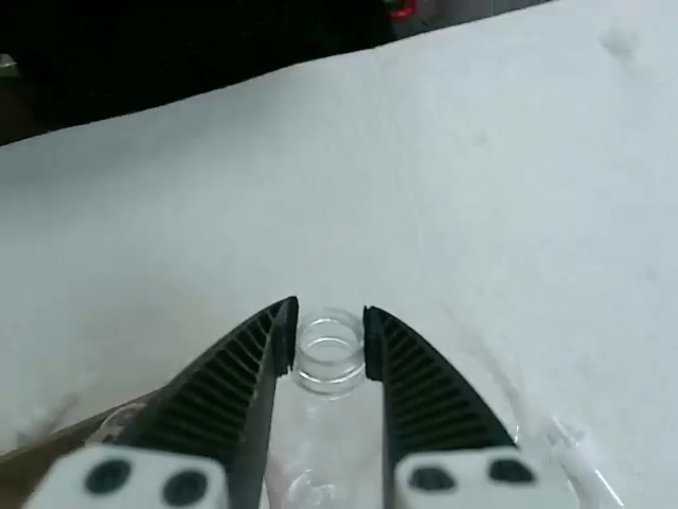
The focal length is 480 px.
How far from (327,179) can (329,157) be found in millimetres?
20

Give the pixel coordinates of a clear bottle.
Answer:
(331, 355)

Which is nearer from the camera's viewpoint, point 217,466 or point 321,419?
point 217,466

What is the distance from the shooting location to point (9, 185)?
0.415 meters

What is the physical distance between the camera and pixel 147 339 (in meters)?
0.355

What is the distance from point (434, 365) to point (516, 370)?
22.9 cm

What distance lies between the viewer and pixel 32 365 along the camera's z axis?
1.181ft

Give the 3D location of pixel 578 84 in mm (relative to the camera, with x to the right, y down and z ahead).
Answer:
(180, -134, 377)

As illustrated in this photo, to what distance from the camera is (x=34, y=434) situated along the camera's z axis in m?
0.343

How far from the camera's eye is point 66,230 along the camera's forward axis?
0.394 metres

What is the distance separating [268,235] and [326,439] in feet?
0.505

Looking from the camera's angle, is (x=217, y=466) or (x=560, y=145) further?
(x=560, y=145)

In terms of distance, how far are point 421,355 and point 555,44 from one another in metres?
0.368

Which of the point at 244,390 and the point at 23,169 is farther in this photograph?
the point at 23,169

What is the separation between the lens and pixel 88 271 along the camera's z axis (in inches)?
14.92

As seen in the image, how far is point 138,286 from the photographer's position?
14.54 inches

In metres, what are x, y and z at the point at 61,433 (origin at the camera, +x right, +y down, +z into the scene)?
(-0.195, 0.121, 0.324)

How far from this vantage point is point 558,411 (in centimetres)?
30.6
